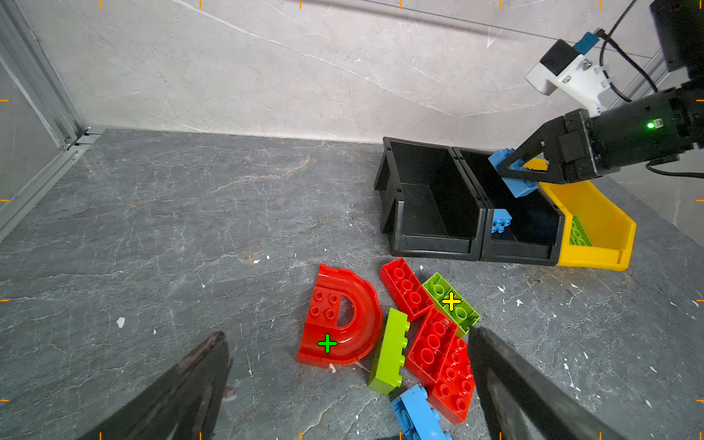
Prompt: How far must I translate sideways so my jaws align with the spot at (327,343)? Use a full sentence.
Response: Measured left/right from the fingertips, the spot at (327,343) sits 2.2 cm to the left.

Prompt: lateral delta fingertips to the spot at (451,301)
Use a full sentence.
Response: The arm's lateral step to align the jaws with the spot at (451,301) is 12.0 cm to the right.

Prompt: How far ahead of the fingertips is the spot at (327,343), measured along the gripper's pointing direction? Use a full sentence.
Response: The axial distance from the jaws to the spot at (327,343) is 10.1 cm.

